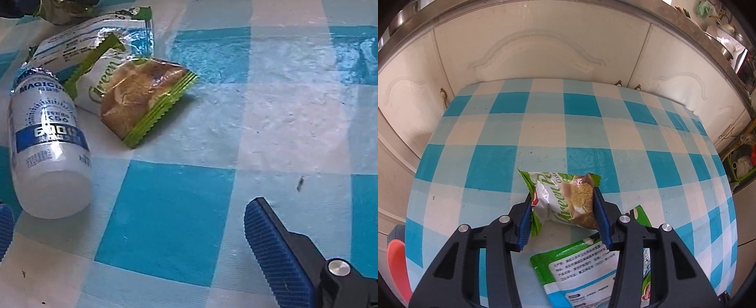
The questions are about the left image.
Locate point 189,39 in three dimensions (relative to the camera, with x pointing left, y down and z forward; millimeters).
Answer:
(-2, -82, 219)

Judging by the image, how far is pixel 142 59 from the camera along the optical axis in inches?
7.33

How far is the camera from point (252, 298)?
11.7cm

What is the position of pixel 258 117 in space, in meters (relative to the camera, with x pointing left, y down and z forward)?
(-0.037, -0.019, 0.167)

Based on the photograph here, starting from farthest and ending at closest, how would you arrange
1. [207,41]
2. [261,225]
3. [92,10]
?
1. [92,10]
2. [207,41]
3. [261,225]

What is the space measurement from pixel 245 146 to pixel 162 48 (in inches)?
4.11

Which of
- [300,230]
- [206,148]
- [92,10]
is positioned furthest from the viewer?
[92,10]

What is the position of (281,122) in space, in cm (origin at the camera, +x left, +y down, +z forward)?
(-4.9, -1.5, 16.2)

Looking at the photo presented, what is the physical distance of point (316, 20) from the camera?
201 mm

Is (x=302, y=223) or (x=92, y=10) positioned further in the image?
(x=92, y=10)

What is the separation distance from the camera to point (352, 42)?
0.182 metres

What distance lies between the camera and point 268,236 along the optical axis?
100 mm

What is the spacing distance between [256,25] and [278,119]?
0.086 metres

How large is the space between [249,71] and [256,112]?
0.108ft

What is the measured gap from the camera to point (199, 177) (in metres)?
0.155

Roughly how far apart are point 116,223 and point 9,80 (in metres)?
0.189

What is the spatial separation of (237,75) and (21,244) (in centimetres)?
15.9

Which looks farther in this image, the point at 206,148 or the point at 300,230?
the point at 206,148

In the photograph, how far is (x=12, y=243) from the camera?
0.499 feet

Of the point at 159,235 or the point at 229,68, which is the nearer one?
the point at 159,235

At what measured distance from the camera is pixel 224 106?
0.177m

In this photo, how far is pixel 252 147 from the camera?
15.8cm

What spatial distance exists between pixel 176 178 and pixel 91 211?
0.047m
